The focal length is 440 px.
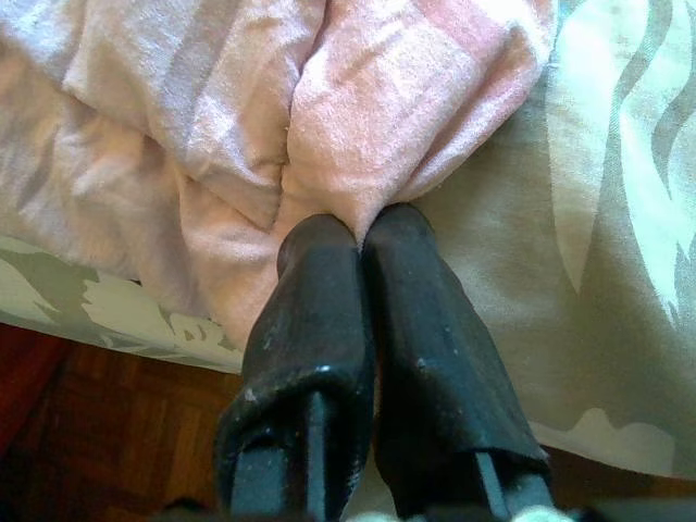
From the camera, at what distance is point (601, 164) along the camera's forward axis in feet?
0.30

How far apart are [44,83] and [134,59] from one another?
36 millimetres

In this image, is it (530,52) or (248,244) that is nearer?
(530,52)

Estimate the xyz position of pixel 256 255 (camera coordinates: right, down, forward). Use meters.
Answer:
(-0.023, 0.000, 0.108)

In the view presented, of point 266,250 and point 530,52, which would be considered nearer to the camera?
point 530,52

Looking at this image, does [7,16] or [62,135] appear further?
[62,135]

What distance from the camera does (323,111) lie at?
0.283 feet

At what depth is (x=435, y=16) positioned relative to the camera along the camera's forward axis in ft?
0.26

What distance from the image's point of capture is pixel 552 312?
0.318 ft

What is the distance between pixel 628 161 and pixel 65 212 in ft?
0.46

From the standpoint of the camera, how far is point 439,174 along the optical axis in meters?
0.09

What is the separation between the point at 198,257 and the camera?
0.389 feet

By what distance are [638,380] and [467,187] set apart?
57mm

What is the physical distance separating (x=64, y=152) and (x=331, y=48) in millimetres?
79

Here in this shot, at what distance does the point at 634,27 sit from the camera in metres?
0.09

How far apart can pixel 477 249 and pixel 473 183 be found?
0.01m

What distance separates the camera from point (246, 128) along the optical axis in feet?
0.32

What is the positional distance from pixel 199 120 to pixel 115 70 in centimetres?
2.0

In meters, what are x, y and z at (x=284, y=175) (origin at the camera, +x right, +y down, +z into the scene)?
(-0.014, -0.018, 0.098)

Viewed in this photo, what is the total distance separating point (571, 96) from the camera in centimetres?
9.0

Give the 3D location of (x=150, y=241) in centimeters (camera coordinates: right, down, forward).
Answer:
(-5.3, -0.4, 11.5)
